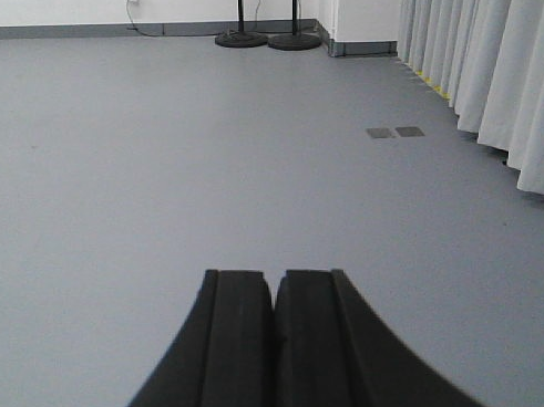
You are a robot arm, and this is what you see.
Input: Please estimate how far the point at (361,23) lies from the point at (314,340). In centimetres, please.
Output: 356.1 cm
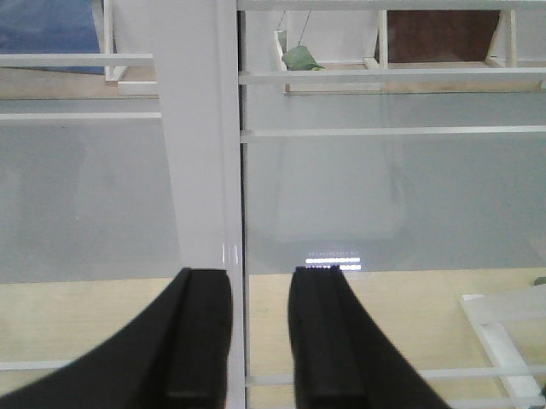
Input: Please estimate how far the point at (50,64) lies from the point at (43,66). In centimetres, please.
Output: 0.9 cm
